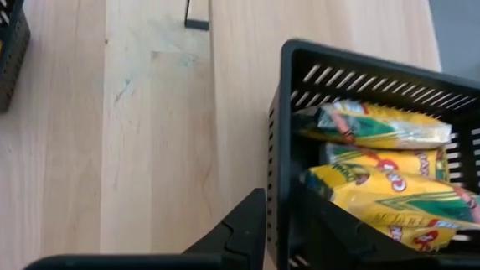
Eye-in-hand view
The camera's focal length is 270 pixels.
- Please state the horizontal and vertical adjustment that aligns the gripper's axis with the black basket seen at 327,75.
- 2.6 centimeters to the right, 4.4 centimeters up
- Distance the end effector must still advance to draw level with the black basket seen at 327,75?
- 4.9 centimeters
